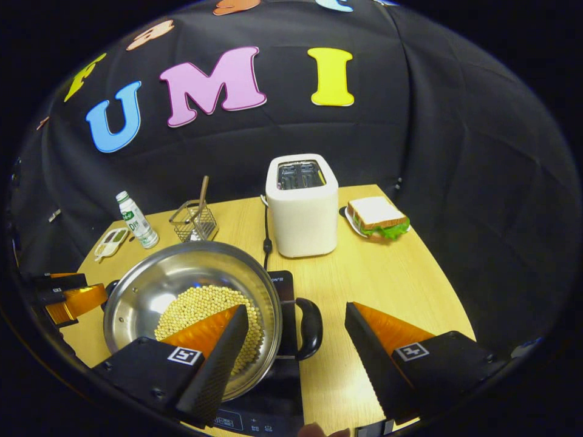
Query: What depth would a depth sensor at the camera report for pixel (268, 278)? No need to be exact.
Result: ~8in.
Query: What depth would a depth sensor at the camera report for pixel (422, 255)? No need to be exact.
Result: ~14in.
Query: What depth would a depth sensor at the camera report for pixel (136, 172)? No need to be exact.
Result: ~26in.
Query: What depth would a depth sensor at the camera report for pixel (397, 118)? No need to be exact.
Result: ~25in.
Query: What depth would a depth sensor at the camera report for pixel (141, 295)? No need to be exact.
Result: ~9in.
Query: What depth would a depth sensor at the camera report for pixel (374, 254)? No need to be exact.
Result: ~15in.
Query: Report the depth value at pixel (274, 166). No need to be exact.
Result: ~17in.
